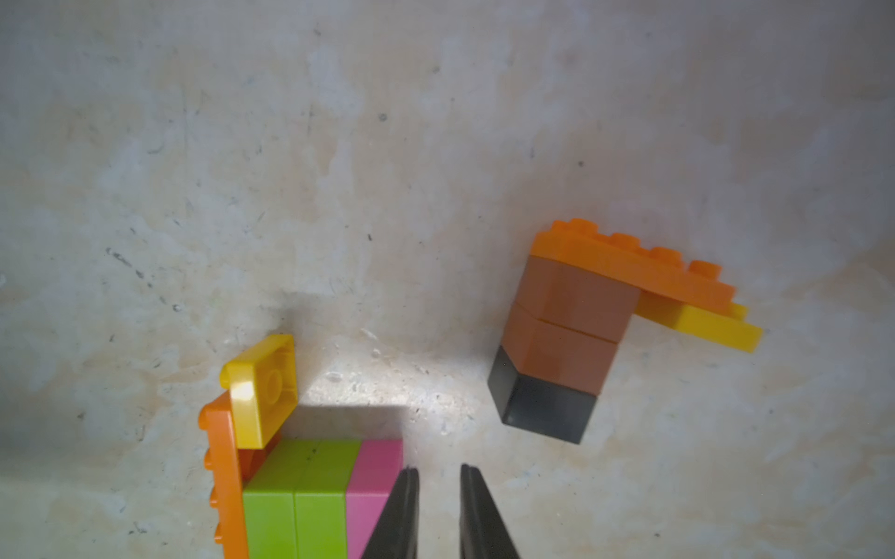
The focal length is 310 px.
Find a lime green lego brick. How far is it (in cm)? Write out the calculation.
Pixel: (321, 532)
Opposite edges: (294, 495), (345, 501)
Size in the image = √((345 - 294)² + (501 - 495)²) = 51 px
True size ≈ 1.9 cm
Depth = focal length · true size / size in the image = 310 · 1.9 / 51 = 11.5 cm
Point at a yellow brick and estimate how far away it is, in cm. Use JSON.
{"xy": [688, 319], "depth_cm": 10.5}
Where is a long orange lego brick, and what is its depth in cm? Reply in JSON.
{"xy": [613, 255], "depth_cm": 10.2}
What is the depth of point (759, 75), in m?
0.120
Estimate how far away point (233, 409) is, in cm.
10.8
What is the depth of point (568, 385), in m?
0.109
